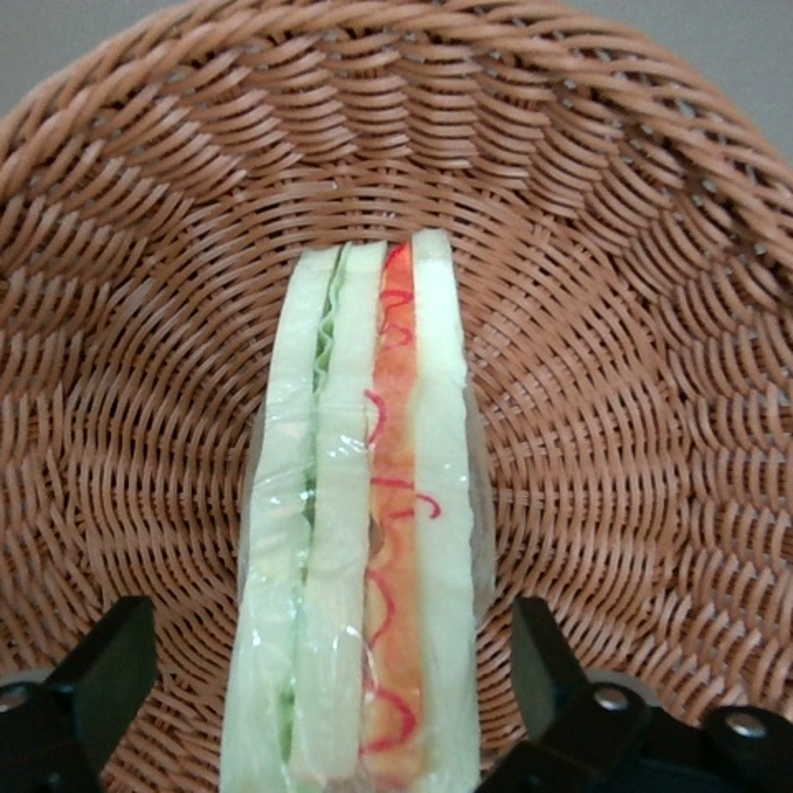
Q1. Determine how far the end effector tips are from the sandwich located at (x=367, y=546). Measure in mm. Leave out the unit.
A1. 40

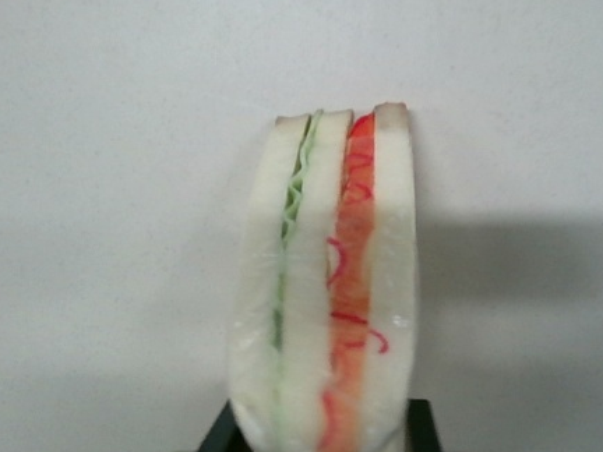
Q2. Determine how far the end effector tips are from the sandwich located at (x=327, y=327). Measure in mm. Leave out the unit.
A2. 46

